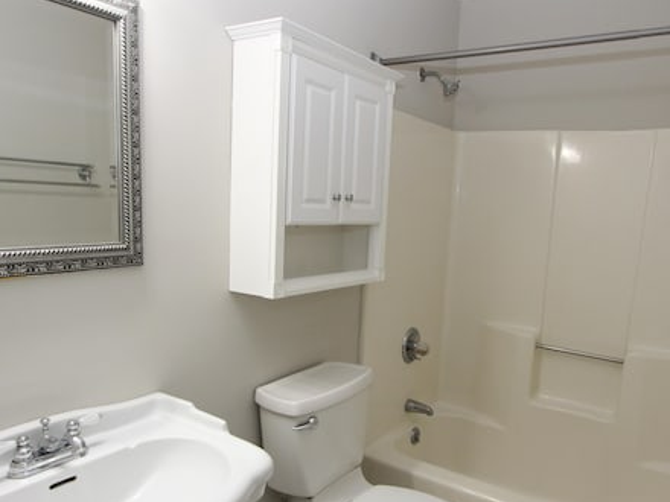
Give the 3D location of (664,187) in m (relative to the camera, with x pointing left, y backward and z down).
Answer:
(-1.42, -2.14, -0.27)

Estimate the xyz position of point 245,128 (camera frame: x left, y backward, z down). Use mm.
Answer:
(244, -1495, -340)

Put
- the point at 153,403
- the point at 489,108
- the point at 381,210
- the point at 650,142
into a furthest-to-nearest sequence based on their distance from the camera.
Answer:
the point at 489,108 > the point at 650,142 > the point at 381,210 > the point at 153,403

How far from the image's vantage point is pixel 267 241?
1475 mm

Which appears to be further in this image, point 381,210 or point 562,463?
point 562,463

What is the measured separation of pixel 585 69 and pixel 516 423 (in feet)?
5.63

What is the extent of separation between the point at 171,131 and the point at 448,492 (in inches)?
59.7

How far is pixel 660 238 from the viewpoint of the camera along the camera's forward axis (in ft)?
7.07

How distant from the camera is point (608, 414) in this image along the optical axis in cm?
226

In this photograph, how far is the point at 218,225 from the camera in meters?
1.52

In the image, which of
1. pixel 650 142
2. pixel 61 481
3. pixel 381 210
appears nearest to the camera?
pixel 61 481

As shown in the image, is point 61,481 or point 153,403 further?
point 153,403

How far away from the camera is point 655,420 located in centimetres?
213

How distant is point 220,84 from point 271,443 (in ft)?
3.54

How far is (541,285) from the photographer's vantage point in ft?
8.02

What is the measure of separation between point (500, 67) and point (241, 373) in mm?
1952

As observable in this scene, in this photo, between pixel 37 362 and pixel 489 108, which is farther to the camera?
pixel 489 108

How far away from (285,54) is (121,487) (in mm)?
1132

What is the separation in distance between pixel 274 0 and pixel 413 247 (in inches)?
47.4

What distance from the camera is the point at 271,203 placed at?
57.3 inches

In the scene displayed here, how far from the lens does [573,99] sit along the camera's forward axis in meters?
2.40

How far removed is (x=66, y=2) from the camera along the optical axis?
1165mm

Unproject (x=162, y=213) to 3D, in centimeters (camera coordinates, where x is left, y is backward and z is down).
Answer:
(44, -138, -9)
